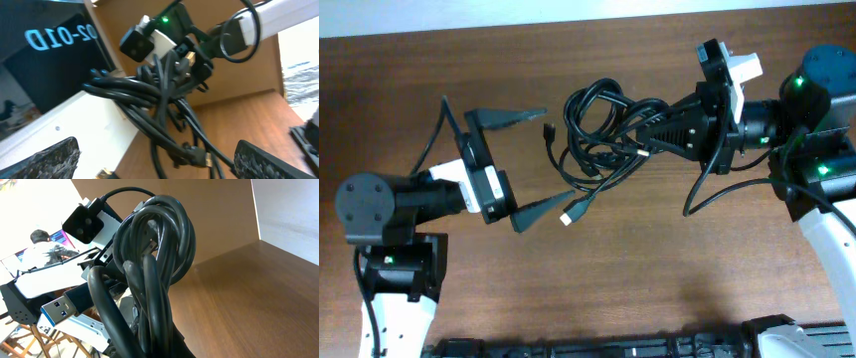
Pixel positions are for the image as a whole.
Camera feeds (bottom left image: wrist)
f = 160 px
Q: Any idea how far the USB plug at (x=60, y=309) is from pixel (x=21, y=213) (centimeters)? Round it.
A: 342 cm
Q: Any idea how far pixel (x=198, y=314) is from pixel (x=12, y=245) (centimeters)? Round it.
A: 364 cm
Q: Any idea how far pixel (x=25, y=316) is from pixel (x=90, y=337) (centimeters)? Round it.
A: 17 cm
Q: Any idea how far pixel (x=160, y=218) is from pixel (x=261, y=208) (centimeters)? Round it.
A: 96 cm
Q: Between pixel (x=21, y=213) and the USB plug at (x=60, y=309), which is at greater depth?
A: pixel (x=21, y=213)
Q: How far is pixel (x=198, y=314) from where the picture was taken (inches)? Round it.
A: 26 in
